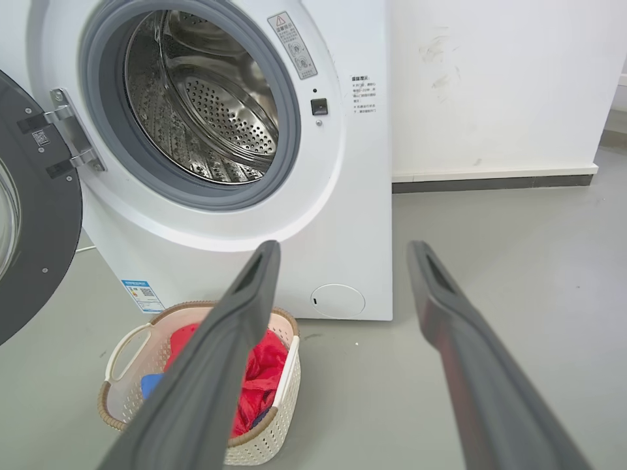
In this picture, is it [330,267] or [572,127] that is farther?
[572,127]

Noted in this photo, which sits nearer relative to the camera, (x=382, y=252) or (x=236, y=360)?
(x=236, y=360)

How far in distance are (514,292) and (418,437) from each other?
1.345ft

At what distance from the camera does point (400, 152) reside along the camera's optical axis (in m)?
1.048

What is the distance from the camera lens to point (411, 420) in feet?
1.789

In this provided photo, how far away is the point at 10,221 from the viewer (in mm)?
479

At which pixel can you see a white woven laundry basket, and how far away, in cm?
(288, 365), 48.2 cm

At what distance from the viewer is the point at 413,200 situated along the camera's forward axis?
109.9cm

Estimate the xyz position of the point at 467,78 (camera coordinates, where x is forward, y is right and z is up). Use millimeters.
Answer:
(877, 438, 449)

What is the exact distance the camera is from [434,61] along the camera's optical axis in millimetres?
871

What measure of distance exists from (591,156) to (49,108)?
4.466 feet

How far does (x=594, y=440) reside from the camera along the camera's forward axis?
46.5cm

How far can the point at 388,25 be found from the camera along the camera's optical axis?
0.364 metres

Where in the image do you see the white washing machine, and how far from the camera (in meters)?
(353, 215), 0.526 meters

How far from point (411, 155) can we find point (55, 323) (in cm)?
114.4

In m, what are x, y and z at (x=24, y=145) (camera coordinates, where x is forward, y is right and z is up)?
(0.479, -0.417, 0.130)

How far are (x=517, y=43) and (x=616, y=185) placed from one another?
602 mm

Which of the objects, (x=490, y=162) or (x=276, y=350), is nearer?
(x=276, y=350)

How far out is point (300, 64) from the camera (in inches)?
16.52
